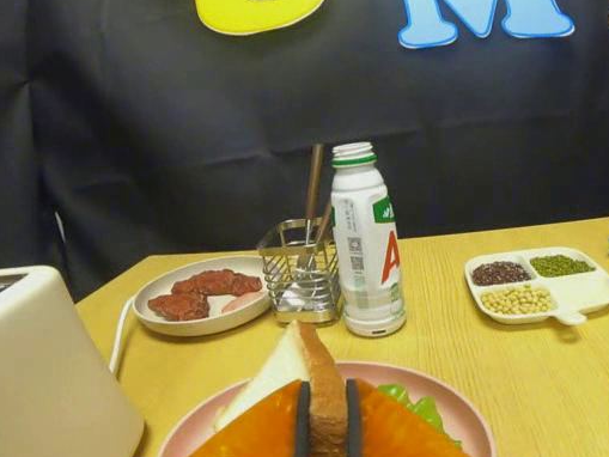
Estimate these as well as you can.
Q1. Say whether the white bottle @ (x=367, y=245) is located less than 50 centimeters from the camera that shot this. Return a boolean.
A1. True

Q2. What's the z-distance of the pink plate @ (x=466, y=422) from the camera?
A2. Around 20.1 centimeters

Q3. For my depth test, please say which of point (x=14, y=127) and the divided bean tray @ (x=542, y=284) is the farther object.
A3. Point (x=14, y=127)

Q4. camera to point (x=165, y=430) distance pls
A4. Around 26.5 centimeters

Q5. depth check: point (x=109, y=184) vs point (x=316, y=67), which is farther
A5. Point (x=109, y=184)

